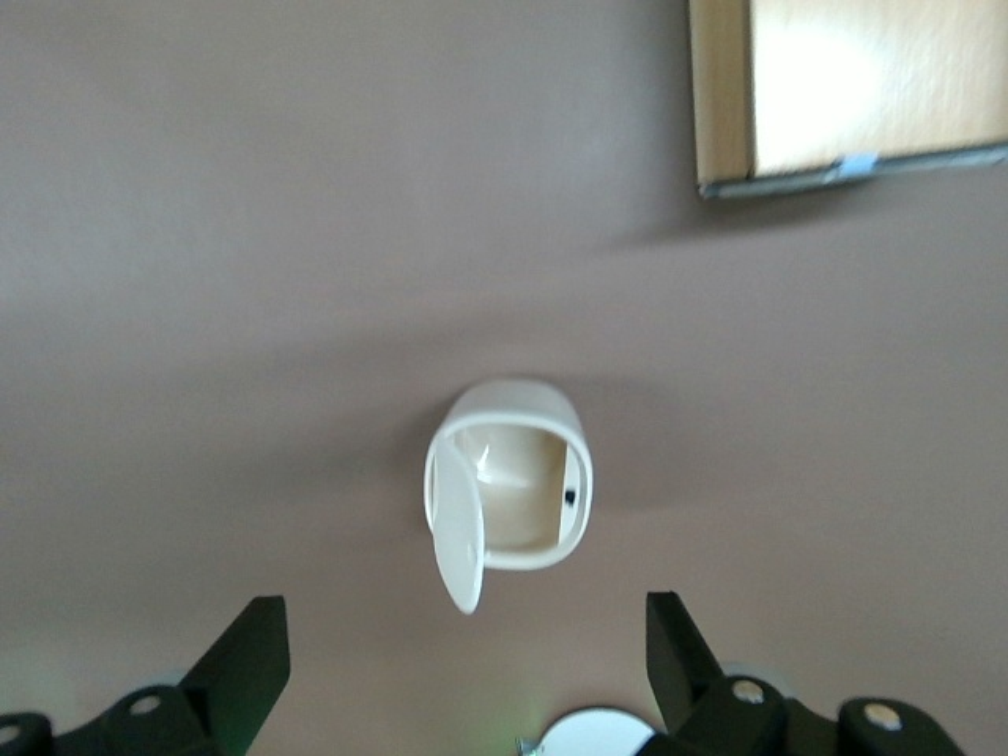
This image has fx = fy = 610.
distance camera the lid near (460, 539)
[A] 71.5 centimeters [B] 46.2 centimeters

B

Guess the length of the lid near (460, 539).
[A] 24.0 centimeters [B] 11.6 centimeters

B

